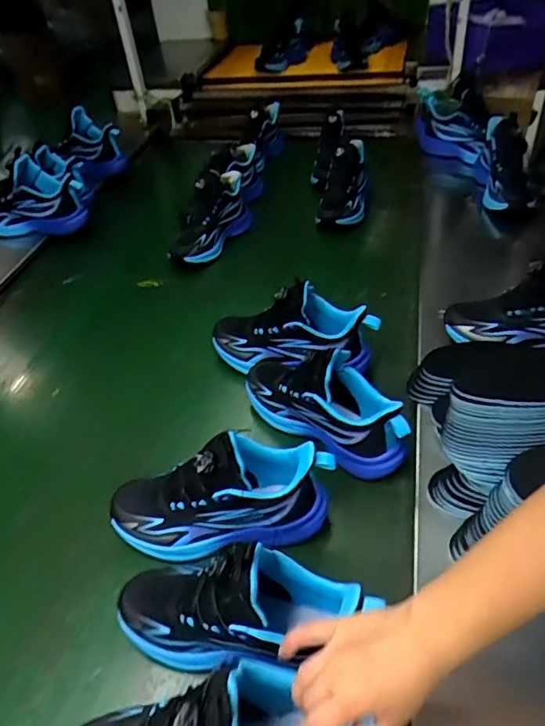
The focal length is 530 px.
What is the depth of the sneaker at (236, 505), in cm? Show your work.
Opposite edges: (110, 504), (335, 467)
Actual size parallel to the image plane ~ 24.9 cm
Size in pixels = sqrt((335 - 110)**2 + (504 - 467)**2) = 228 px
Distance from the camera = focal length * actual size / size in pixels = 530 * 24.9 / 228 = 57.9 cm
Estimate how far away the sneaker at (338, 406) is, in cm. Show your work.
Opposite edges: (252, 368), (405, 459)
Actual size parallel to the image plane ~ 22.6 cm
Size in pixels = sqrt((405 - 252)**2 + (459 - 368)**2) = 178 px
Distance from the camera = focal length * actual size / size in pixels = 530 * 22.6 / 178 = 67.3 cm
